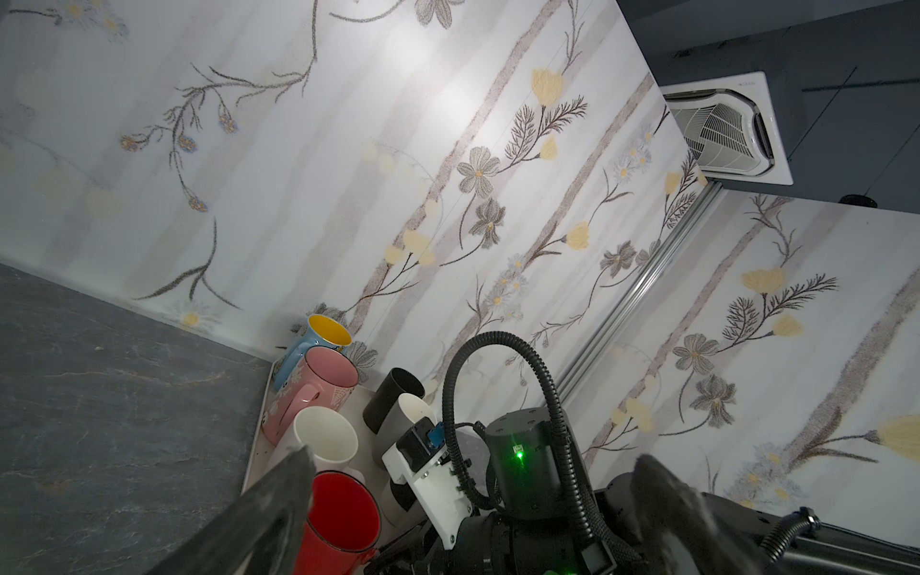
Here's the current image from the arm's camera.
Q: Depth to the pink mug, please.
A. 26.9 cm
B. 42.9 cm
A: B.
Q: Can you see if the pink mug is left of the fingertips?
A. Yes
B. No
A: A.
